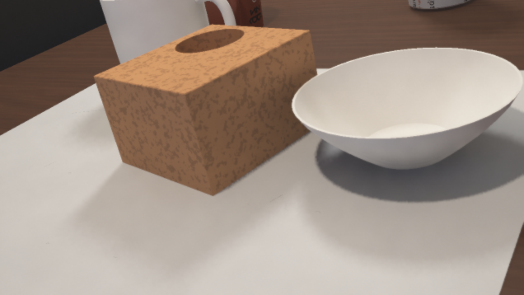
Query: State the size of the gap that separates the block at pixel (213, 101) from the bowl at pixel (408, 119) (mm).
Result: 10 millimeters
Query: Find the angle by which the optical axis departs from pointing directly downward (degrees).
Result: 64 deg
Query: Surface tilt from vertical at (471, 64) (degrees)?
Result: 37 deg
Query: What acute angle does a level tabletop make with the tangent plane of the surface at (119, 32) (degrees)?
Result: 89 deg
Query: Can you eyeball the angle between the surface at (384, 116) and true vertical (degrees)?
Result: 49 deg
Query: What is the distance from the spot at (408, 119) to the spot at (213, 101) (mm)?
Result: 129 millimeters
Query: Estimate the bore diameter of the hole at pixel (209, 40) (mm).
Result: 50 millimeters
